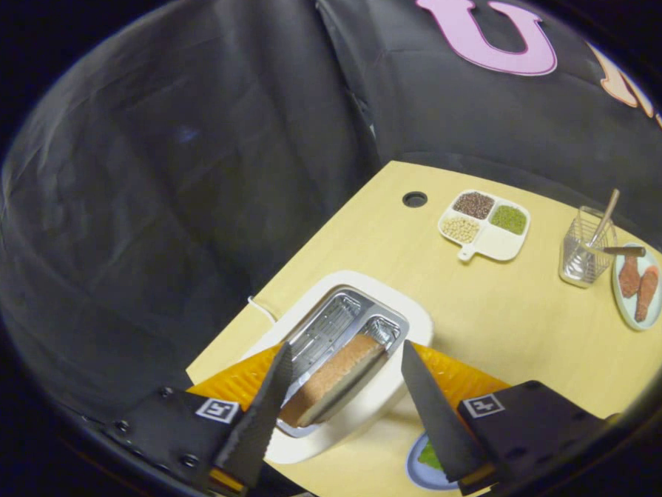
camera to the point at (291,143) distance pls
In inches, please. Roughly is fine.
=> 23 inches
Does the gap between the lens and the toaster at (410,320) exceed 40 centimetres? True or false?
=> false
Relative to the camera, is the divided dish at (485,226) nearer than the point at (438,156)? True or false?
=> true
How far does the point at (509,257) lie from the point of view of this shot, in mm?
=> 316 millimetres
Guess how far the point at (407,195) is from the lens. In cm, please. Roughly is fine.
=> 53 centimetres
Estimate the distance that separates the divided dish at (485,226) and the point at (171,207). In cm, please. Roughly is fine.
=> 64 centimetres
